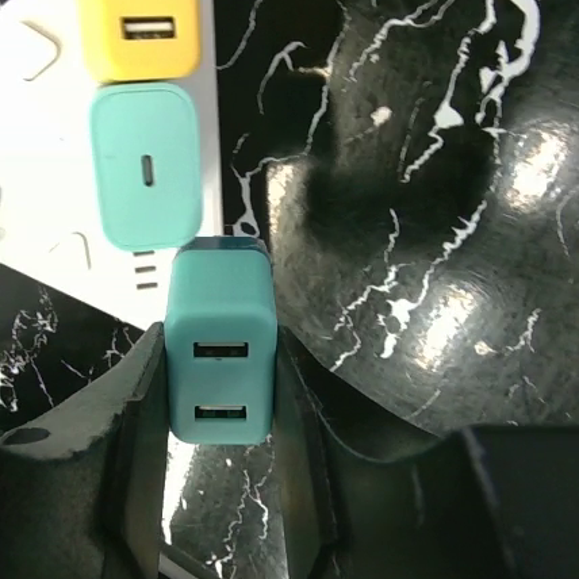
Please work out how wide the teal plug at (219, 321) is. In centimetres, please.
2.6
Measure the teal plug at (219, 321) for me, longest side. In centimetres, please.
5.5
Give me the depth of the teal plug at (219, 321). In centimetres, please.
12.2
